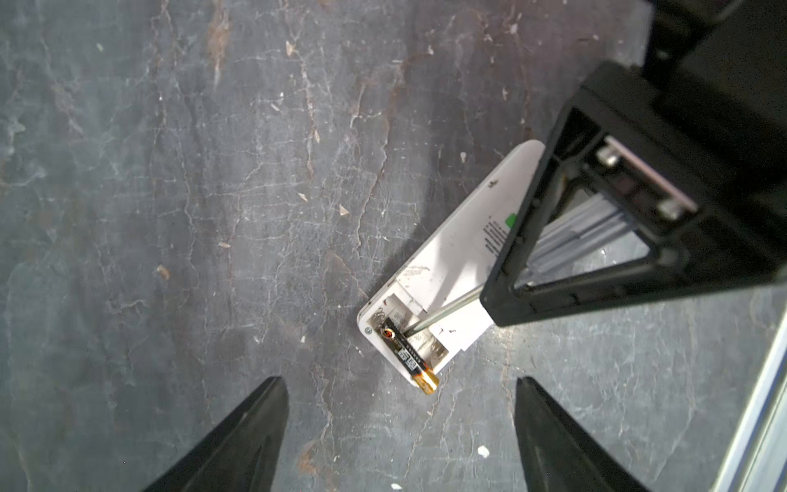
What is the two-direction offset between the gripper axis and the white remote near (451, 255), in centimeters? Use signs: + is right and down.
(+3.0, -1.4)
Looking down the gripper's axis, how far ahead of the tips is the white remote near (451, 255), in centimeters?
6.6
